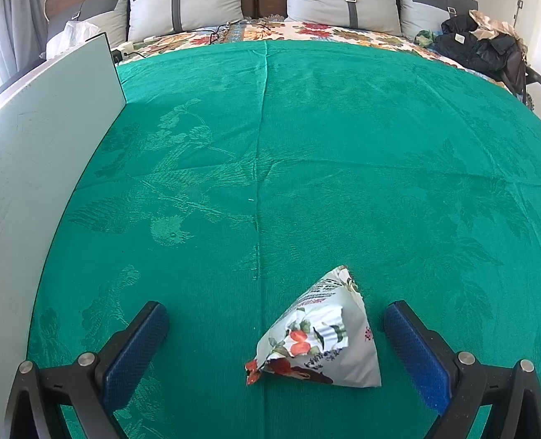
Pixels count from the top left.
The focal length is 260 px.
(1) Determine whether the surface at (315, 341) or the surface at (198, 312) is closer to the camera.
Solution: The surface at (315, 341), I think.
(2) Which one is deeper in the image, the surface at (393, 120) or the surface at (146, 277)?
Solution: Farther: the surface at (393, 120)
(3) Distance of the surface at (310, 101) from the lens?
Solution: 22.5 cm, roughly.
